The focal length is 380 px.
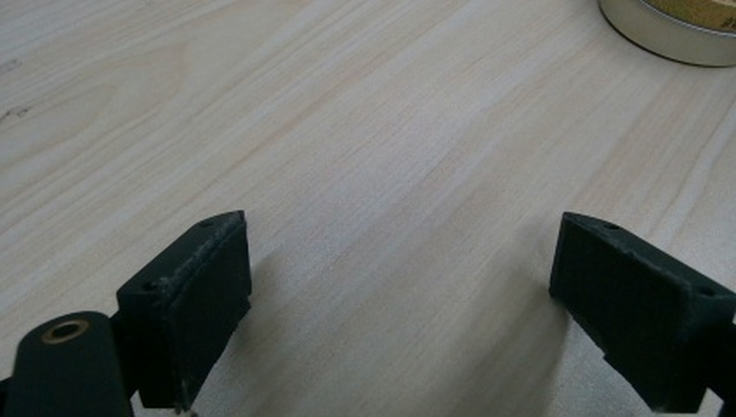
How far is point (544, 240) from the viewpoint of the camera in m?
0.112

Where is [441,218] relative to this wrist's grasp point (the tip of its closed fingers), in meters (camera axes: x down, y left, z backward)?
(-0.005, -0.013, -0.002)

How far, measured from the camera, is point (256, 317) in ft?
0.335

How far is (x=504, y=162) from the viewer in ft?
0.409

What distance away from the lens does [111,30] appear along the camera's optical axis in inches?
6.14

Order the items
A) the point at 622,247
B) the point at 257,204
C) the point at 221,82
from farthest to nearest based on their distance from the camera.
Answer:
the point at 221,82
the point at 257,204
the point at 622,247

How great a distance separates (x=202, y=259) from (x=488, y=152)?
0.313ft

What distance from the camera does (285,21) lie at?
15.8cm

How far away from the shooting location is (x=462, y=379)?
9.5 cm

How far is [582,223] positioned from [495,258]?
0.031 m

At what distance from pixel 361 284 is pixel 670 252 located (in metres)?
0.091

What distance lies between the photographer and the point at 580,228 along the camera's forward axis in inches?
3.21

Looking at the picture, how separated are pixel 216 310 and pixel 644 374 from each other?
0.081 meters

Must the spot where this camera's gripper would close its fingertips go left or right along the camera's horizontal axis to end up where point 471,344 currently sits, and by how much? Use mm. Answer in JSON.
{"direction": "right", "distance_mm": 17}

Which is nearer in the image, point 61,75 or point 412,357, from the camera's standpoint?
point 412,357

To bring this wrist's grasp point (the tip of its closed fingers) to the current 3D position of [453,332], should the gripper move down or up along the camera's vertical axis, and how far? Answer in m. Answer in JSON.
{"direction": "down", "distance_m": 0.025}

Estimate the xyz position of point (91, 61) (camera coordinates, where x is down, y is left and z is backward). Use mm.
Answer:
(-58, 109, -147)

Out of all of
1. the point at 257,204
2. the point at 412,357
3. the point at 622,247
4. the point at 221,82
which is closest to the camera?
the point at 622,247

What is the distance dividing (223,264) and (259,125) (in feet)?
0.226

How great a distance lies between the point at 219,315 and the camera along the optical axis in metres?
0.076

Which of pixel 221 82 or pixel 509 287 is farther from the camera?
pixel 221 82

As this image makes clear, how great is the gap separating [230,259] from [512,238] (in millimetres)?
79

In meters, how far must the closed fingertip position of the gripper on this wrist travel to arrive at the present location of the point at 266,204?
0.043

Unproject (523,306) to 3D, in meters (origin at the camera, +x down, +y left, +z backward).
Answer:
(0.027, -0.043, -0.103)

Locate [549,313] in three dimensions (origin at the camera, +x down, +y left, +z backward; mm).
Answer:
(29, -49, -102)

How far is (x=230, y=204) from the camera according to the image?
0.118 meters

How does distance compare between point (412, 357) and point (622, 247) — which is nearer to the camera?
point (622, 247)
